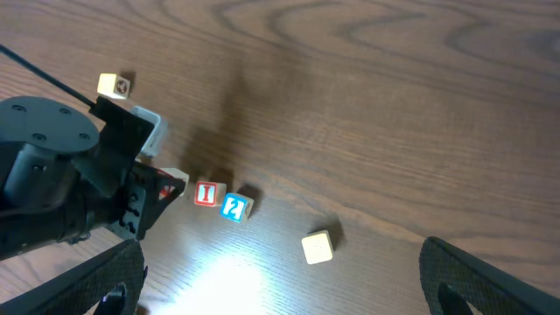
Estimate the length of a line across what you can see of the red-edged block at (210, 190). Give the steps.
True size ≈ 3.1 cm
Opposite edges: (210, 182), (210, 206)
Size in pixels = 206 − 182 = 24 px
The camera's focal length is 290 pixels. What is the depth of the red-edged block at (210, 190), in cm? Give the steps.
Depth = focal length × true size ÷ size in pixels = 290 × 3.1 ÷ 24 = 37.5 cm
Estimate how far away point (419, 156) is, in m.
0.343
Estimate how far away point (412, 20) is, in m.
0.364
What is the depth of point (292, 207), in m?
0.374
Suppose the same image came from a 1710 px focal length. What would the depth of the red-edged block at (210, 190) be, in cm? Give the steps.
Depth = focal length × true size ÷ size in pixels = 1710 × 3.1 ÷ 24 = 220.9 cm
